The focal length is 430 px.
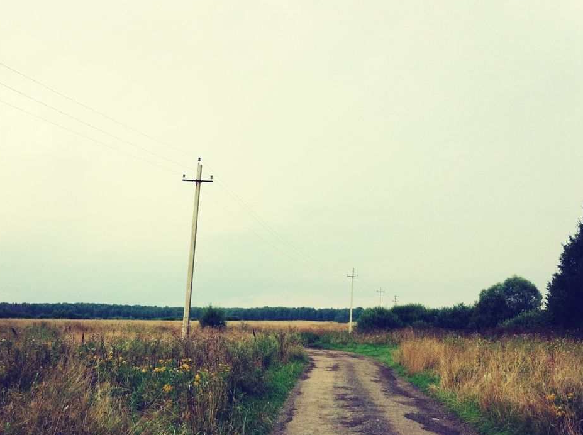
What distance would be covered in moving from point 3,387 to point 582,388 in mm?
9462

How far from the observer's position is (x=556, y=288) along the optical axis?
27885mm

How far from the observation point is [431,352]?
15.6 metres

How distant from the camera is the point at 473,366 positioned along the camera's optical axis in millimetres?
11074

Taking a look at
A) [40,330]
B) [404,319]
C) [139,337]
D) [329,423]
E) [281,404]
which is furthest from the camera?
[404,319]

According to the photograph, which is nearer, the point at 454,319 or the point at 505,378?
the point at 505,378

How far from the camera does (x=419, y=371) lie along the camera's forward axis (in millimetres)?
14664

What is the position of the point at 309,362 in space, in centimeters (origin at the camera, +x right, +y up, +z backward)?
(76, -653, -1893)

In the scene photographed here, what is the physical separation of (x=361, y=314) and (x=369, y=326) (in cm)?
285

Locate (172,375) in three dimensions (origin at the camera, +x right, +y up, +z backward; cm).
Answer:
(-231, -309, -804)

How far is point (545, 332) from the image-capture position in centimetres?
1714

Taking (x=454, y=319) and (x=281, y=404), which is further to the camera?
(x=454, y=319)

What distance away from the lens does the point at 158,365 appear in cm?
887

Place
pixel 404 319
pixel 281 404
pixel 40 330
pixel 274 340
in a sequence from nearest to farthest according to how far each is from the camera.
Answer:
pixel 281 404
pixel 274 340
pixel 40 330
pixel 404 319

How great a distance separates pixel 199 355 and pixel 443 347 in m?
9.76

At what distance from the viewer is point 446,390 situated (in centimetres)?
1088

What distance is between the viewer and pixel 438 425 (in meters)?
8.23

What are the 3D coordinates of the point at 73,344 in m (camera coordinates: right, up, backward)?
(-5.24, -3.09, -9.88)

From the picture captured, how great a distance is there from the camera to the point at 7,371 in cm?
720

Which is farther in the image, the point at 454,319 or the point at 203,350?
the point at 454,319

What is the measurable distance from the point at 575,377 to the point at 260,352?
350 inches

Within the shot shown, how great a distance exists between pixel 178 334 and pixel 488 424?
1699cm

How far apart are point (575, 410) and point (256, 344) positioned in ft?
37.3
